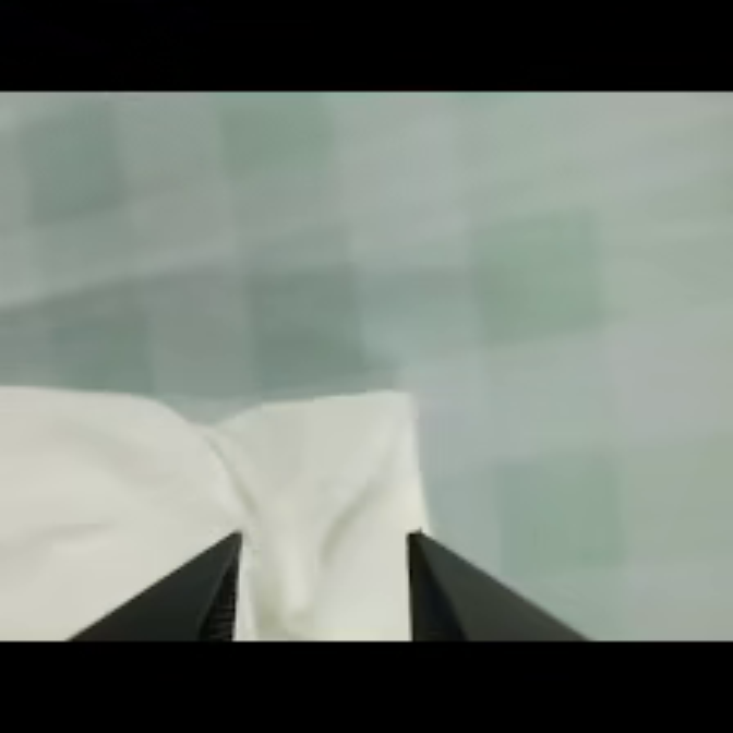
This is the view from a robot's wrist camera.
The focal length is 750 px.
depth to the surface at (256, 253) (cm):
26.9
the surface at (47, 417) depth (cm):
29.5
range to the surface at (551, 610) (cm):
25.9
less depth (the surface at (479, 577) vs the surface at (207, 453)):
surface at (479, 577)
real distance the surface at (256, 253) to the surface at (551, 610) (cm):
16.2
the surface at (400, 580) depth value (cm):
26.8
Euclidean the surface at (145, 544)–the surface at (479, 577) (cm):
16.3
